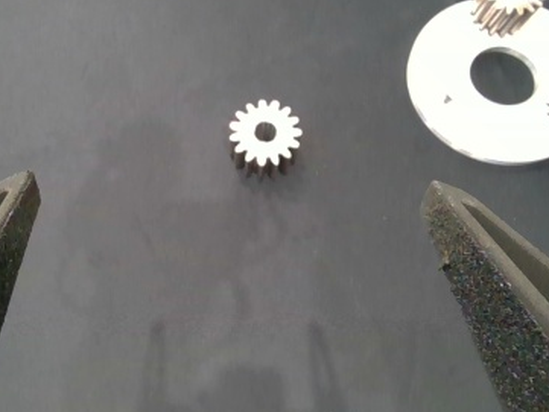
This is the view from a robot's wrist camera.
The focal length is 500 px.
Has the spot at pixel [333, 236] got more than 88 centimetres of space between it and the camera? Write 1 for yes and 0 for no.
=> 0
Depth-wise, how much farther is the spot at pixel [210, 171] than the spot at pixel [136, 408]?
=> approximately 5.3 centimetres
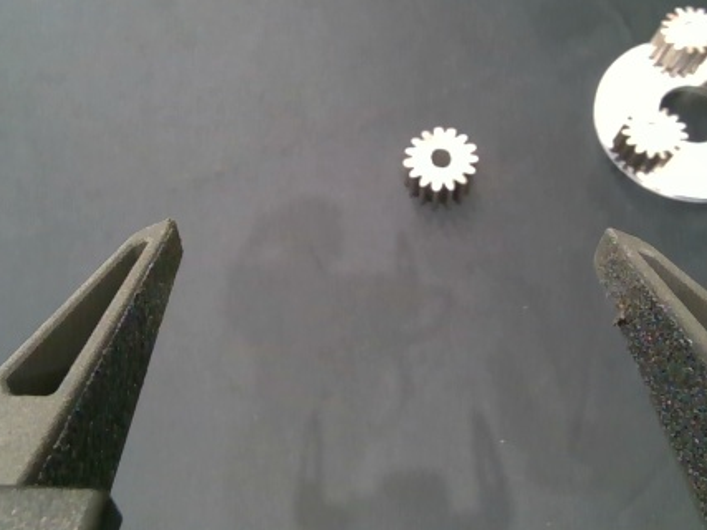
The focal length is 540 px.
Has the smaller gear seen at [441, 158] got more than 28 centimetres of space between it and the camera? Write 1 for yes and 0 for no.
=> 1
Depth-wise, how much farther is the spot at pixel [93, 52] than the spot at pixel [93, 376]?
=> approximately 38.0 centimetres
